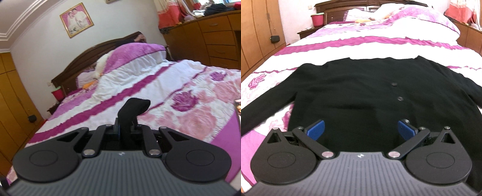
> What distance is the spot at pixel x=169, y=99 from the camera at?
429 mm
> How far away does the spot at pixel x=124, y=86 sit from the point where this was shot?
852 mm
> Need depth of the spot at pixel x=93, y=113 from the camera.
671 mm
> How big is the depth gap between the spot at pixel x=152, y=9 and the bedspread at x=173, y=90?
1440 mm
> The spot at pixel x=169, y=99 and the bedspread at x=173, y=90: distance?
61 mm
